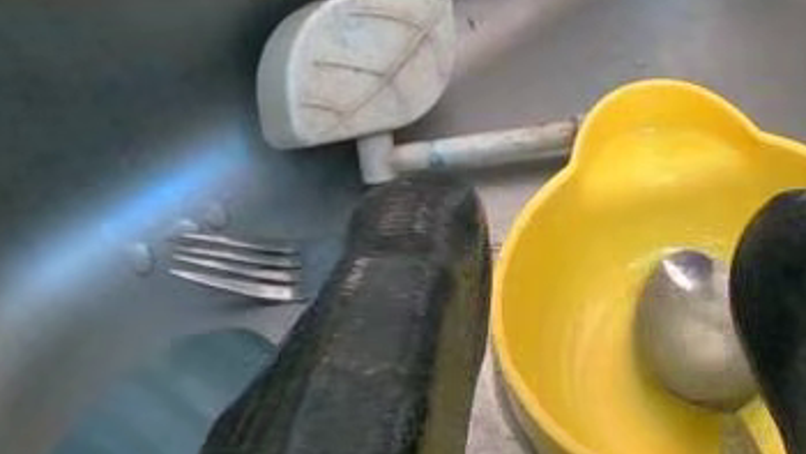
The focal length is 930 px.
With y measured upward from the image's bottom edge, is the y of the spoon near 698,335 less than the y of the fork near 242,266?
Yes
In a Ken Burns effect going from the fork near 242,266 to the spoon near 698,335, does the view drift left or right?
Right
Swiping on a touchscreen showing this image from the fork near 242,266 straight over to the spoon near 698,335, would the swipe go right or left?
Right
